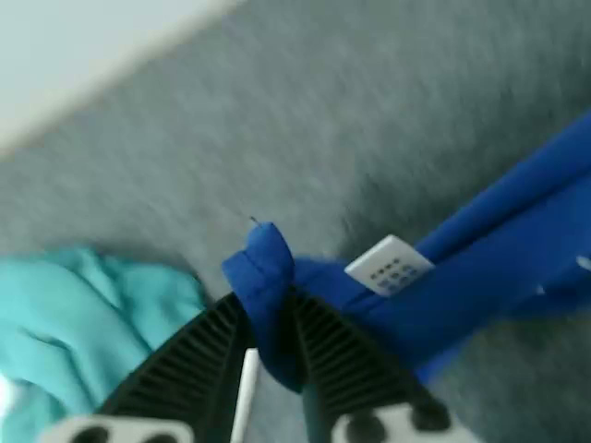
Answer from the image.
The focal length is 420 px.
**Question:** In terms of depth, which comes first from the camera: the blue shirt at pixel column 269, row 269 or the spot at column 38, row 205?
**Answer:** Looks like the blue shirt at pixel column 269, row 269.

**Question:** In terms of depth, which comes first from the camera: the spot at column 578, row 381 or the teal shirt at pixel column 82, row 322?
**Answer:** Looks like the spot at column 578, row 381.

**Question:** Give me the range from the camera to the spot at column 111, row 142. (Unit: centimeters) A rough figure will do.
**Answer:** The camera is 44 cm from the spot at column 111, row 142.

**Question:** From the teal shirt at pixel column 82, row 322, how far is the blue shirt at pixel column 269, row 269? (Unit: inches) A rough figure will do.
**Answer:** It comes to 9 in.

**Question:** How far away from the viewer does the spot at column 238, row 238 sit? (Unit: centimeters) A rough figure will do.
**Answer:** Depth: 34 cm.

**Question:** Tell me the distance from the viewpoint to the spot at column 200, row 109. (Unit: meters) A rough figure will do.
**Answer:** 0.41 m.

